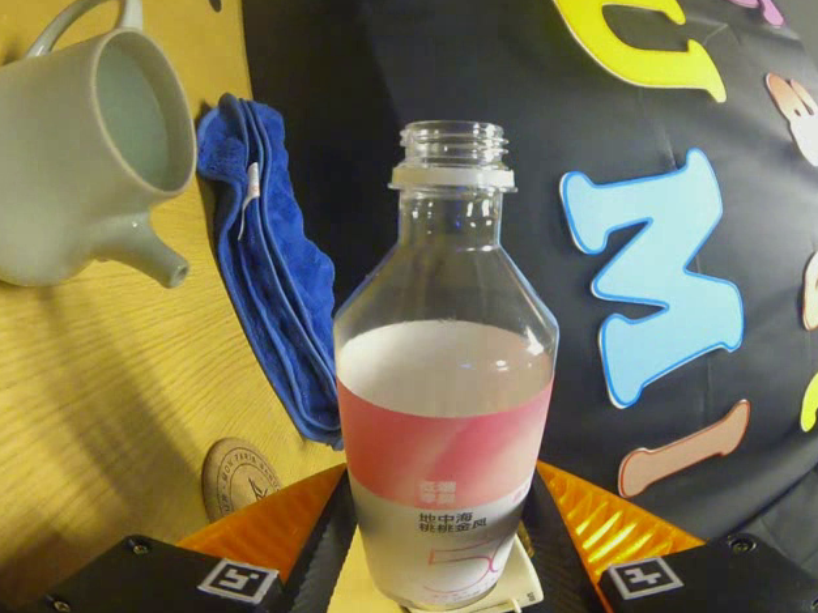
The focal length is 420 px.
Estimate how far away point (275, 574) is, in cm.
6.1
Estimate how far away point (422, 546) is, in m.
0.095
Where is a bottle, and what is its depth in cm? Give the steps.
Pixel: (443, 319)
Opposite edges: (337, 365), (553, 365)
Size in the image = 553 − 337 = 216 px
Real size ≈ 4.9 cm
Depth = focal length × real size / size in the image = 420 × 4.9 / 216 = 9.5 cm
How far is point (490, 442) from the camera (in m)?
0.085
